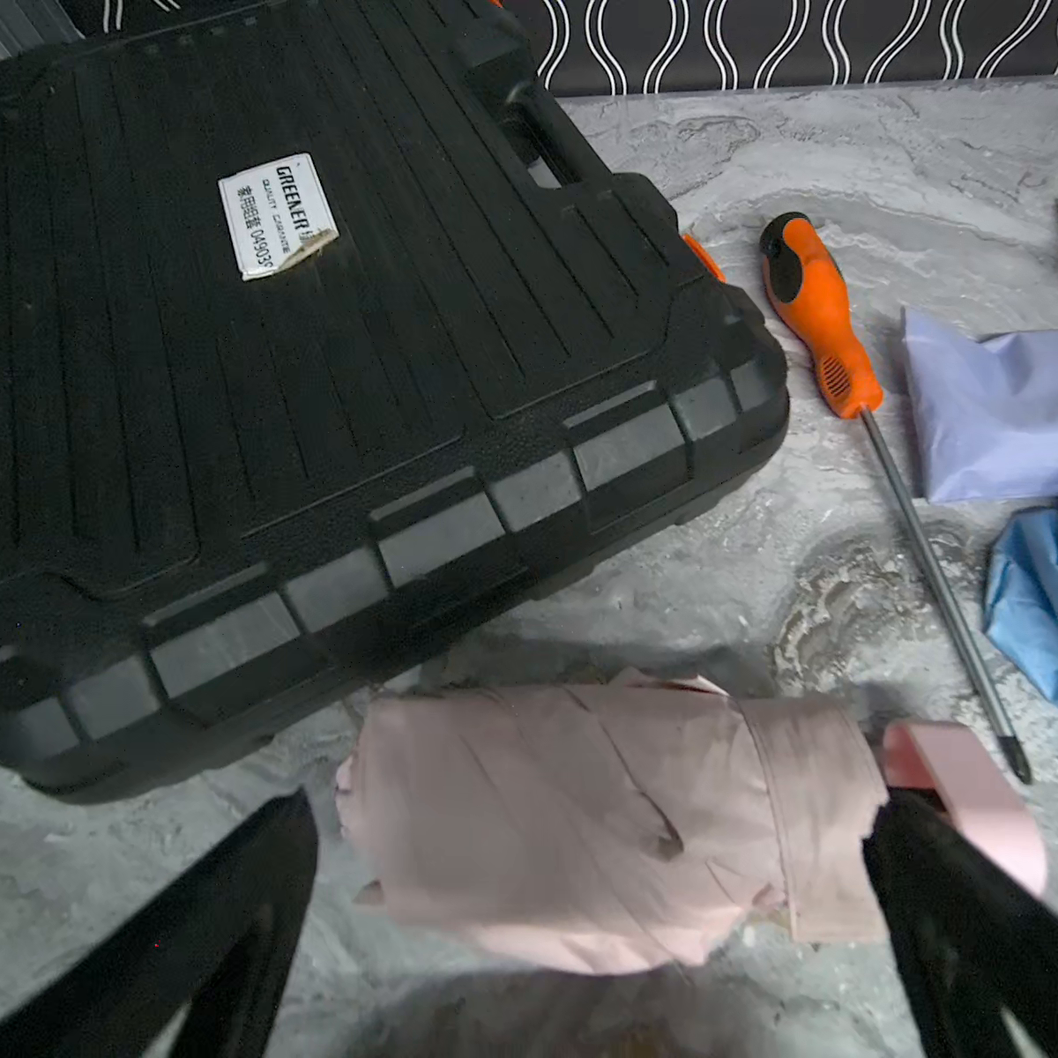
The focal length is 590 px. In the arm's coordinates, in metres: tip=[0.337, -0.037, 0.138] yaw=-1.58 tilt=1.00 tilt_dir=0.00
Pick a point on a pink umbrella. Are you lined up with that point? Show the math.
Pink umbrella: at (608, 824)
Spot straight below the gripper: (602, 849)
Gap right in the image: about 0.002 m
Gap up in the image: about 0.006 m
Image right, in the arm's axes = (cos(yaw), sin(yaw)) = (cos(-1.58), sin(-1.58)) = (-0.009, -1.000)
Image up, in the arm's axes = (-sin(yaw), cos(yaw)) = (1.000, -0.009)
Move = gap right * image right + gap up * image up = 0.002 * (-0.009, -1.000) + 0.006 * (1.000, -0.009) = (0.006, -0.002) m
New position = tip + move = (0.337, -0.037) + (0.006, -0.002) = (0.343, -0.039) m
Length of the move = sqrt(0.006^2 + (-0.002)^2) = 0.006 m
Lined up (within 0.02 m)? 0.006 < 0.02, so yes
